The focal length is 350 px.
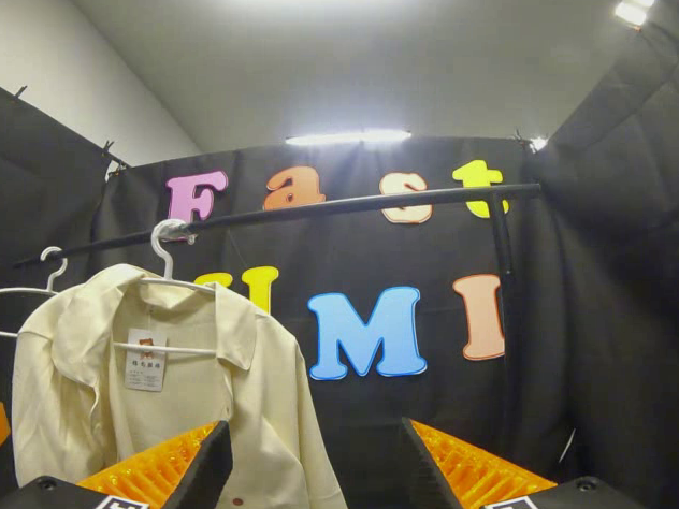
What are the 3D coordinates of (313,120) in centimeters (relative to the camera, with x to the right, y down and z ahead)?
(-19.8, -123.5, 258.4)

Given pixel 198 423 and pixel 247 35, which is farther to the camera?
pixel 247 35

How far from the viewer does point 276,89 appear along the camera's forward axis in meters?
2.207

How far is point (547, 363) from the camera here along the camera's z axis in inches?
34.18

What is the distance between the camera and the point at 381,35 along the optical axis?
170.3 cm

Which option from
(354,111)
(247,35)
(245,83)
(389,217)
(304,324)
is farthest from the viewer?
(354,111)

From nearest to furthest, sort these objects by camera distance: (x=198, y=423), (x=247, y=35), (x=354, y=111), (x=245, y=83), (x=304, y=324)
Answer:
1. (x=198, y=423)
2. (x=304, y=324)
3. (x=247, y=35)
4. (x=245, y=83)
5. (x=354, y=111)

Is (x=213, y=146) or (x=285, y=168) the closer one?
(x=285, y=168)

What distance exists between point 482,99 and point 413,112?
57.6 centimetres

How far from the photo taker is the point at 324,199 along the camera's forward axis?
3.830 feet

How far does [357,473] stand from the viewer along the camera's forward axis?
80.0 centimetres

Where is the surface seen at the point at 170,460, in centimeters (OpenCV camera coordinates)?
(-6.1, 8.4, 9.2)

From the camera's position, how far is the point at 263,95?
7.404 feet

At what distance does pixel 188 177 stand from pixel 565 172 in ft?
4.565

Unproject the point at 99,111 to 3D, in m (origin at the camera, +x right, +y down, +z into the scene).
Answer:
(-1.462, -1.062, 1.570)

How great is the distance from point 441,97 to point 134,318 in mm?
2595

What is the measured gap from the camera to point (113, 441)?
28.9 cm

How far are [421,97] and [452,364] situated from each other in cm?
220.9

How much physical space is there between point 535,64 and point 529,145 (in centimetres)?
120.6

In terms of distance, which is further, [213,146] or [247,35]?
[213,146]

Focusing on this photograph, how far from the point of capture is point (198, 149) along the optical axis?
2.767 meters

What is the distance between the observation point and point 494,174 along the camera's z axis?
3.891 ft

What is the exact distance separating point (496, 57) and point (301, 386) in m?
2.435
